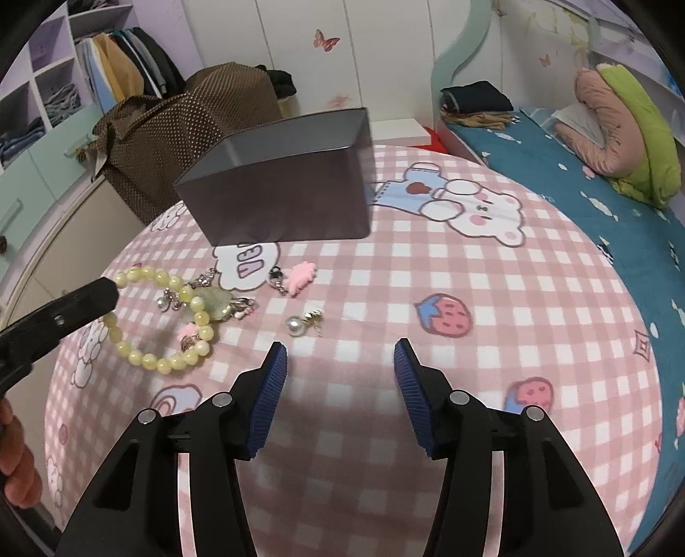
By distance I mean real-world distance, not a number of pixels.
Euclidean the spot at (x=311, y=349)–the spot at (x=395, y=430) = 6.1 centimeters
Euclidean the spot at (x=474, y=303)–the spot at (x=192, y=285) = 19.9 centimeters
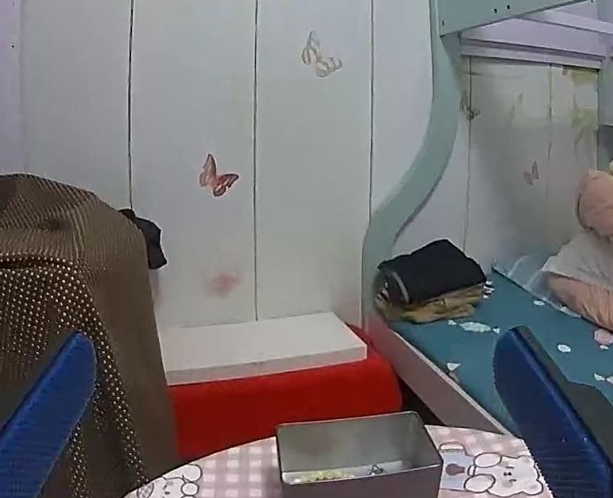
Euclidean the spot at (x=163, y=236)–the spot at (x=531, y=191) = 141.7 centimeters
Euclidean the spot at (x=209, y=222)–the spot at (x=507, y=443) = 124.7 centimeters
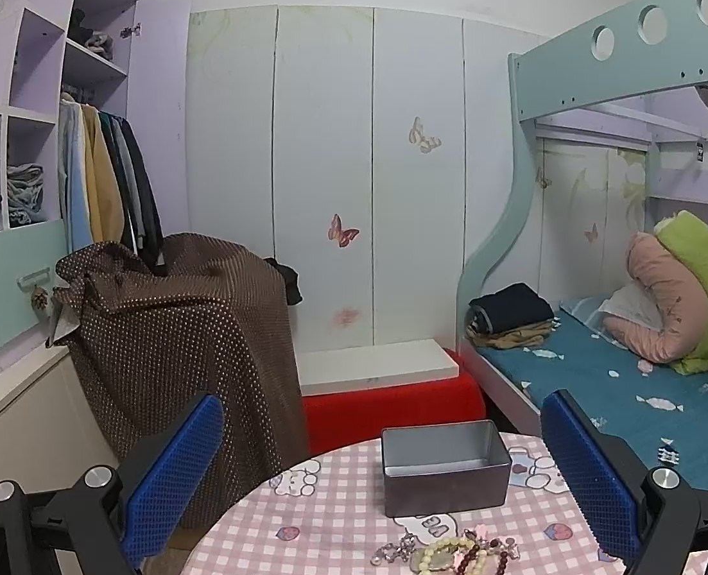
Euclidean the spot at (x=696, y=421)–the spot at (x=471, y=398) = 84.6 centimeters
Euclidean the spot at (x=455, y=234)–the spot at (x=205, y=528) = 144.1 centimeters
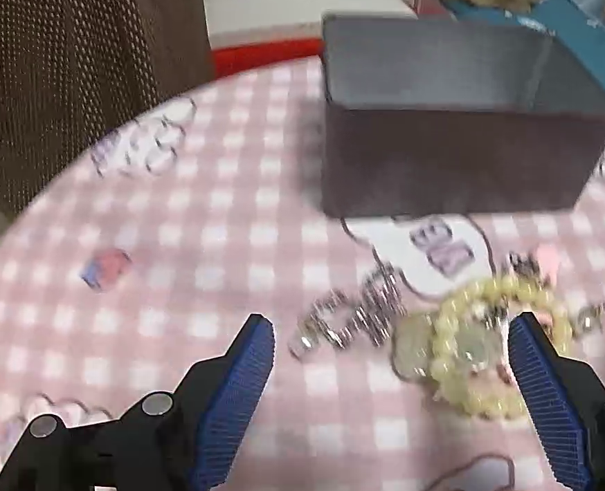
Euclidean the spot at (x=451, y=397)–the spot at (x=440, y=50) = 19.2 centimeters
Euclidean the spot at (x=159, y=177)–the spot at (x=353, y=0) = 117.8 centimeters
